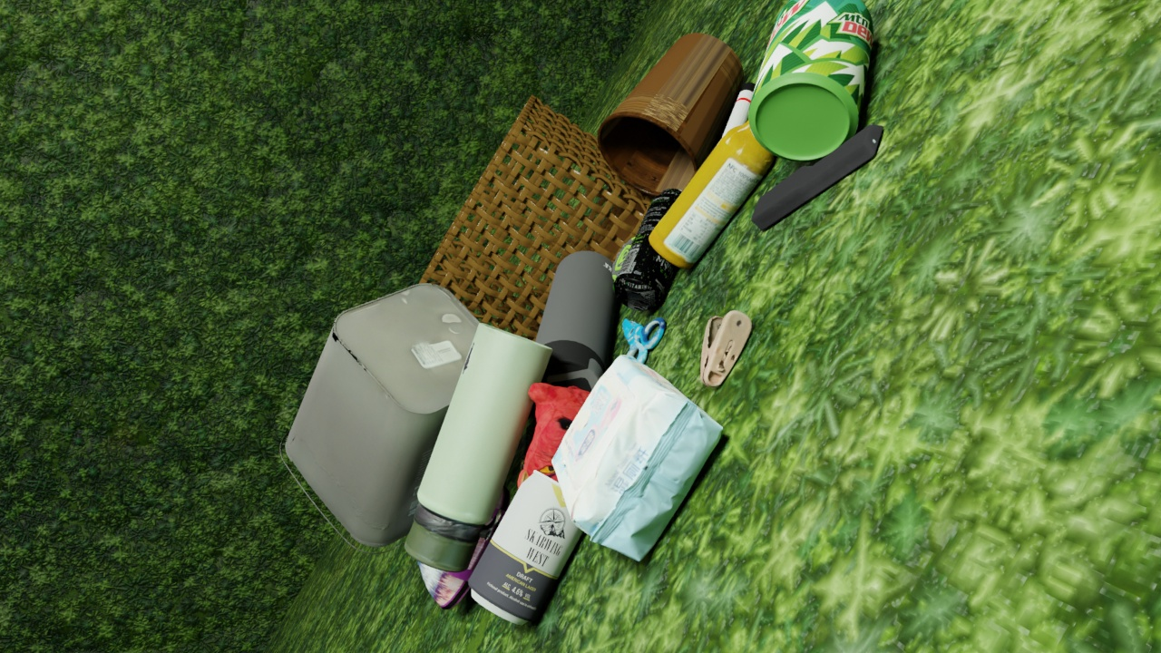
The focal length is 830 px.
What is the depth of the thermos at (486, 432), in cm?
79.6
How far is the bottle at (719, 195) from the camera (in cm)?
79.0
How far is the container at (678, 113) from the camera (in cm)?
101.7
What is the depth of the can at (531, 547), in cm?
69.4
